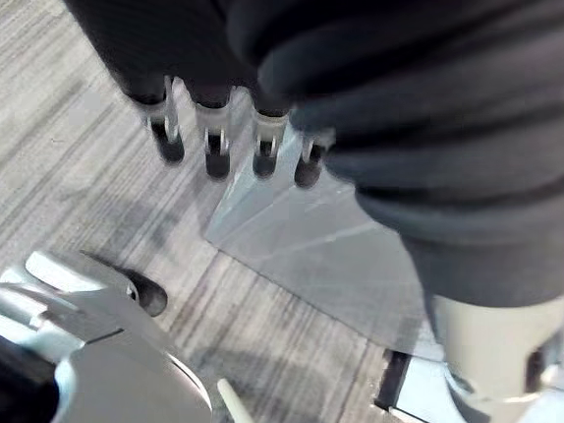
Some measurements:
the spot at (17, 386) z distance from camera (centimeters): 13
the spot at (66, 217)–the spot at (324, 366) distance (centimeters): 59
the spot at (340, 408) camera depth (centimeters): 63
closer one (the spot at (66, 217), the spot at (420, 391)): spot at (66, 217)
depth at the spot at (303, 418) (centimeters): 60
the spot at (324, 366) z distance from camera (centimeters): 64
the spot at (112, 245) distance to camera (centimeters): 55
